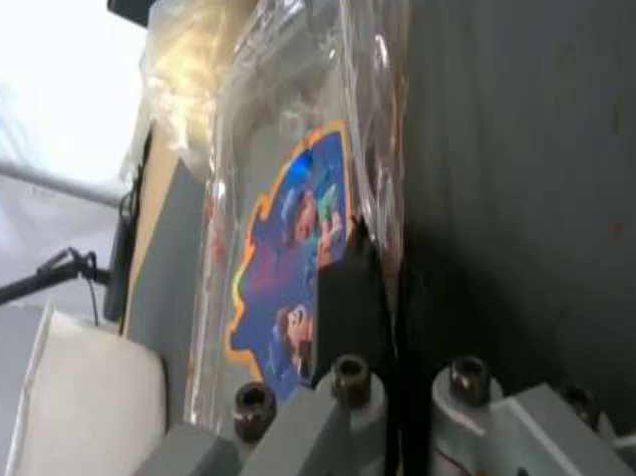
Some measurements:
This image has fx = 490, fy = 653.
<question>Is it the spot at pixel x=613, y=45 or the spot at pixel x=298, y=120 that's closer to the camera? Reply in plain English.</question>
<answer>Looking at the spot at pixel x=613, y=45 and the spot at pixel x=298, y=120, what sits nearer the lens is the spot at pixel x=613, y=45.</answer>
<question>If I'm looking through this camera, how far away is the spot at pixel x=504, y=192? Reply in plain English.</question>
<answer>The spot at pixel x=504, y=192 appears at a camera distance of 11.0 centimetres.</answer>
<question>Camera distance of the spot at pixel x=116, y=38? Reply in plain English.</question>
<answer>The z-distance from the camera to the spot at pixel x=116, y=38 is 77.1 centimetres.</answer>
<question>What's the spatial distance between the spot at pixel x=472, y=392 and the spot at pixel x=504, y=192? Reply in plain English.</question>
<answer>The distance of the spot at pixel x=472, y=392 from the spot at pixel x=504, y=192 is about 4.0 centimetres.</answer>
<question>Guess how far the spot at pixel x=260, y=257 is from the lens. Reply in plain English.</question>
<answer>The image puts the spot at pixel x=260, y=257 at a depth of 17.4 centimetres.</answer>
<question>How far does the camera sit from the spot at pixel x=472, y=392? Reply in plain English.</question>
<answer>The spot at pixel x=472, y=392 lies at roughly 8.6 centimetres from the camera.</answer>
<question>i need the depth for the spot at pixel x=23, y=195
Reply in plain English.</question>
<answer>The distance between the lens and the spot at pixel x=23, y=195 is 98.1 centimetres.</answer>
